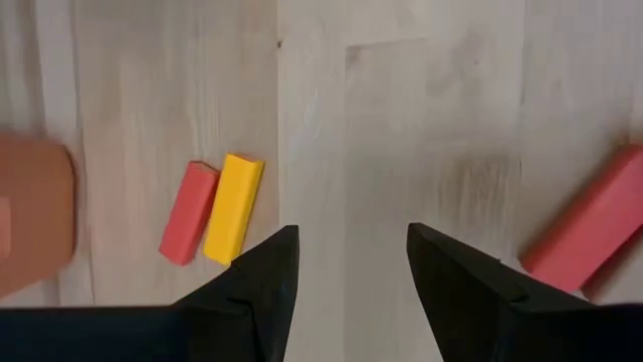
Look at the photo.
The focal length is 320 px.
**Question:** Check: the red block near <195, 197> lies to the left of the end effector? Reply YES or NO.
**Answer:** YES

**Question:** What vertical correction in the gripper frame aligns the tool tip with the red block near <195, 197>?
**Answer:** You'd move 3 cm down.

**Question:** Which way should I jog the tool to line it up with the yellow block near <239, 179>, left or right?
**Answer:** Left for the yellow block near <239, 179>.

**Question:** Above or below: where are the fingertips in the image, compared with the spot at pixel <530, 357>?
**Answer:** In the image, the fingertips are above the spot at pixel <530, 357>.

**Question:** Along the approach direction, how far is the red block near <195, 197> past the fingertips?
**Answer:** The red block near <195, 197>: 11 cm.

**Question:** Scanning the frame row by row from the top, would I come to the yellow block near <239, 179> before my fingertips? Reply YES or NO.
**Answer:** YES.

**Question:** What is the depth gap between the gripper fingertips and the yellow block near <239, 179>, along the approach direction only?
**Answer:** Approximately 10 cm.

